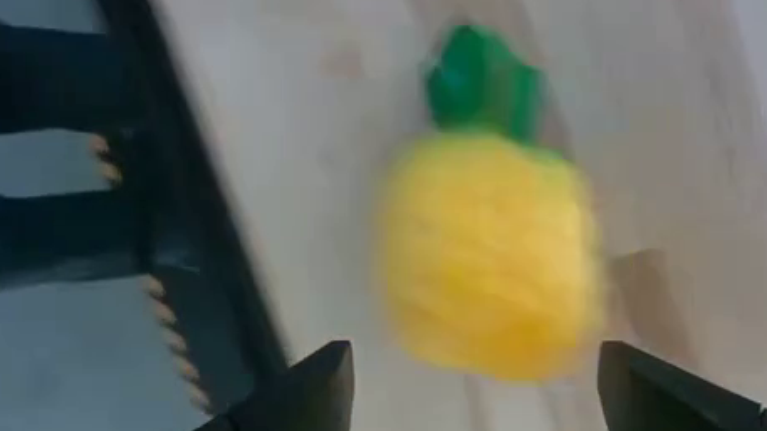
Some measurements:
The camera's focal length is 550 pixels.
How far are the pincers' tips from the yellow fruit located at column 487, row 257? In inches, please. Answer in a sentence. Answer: The gap is 0.9 inches.
